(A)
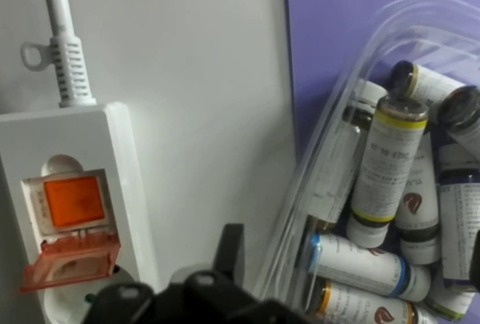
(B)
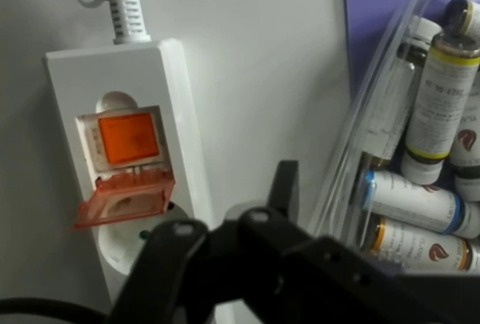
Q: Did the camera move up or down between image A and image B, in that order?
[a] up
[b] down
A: b
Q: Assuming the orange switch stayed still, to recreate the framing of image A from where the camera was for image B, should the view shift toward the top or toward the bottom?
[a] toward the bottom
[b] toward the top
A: b
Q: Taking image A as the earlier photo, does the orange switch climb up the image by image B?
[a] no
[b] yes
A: b
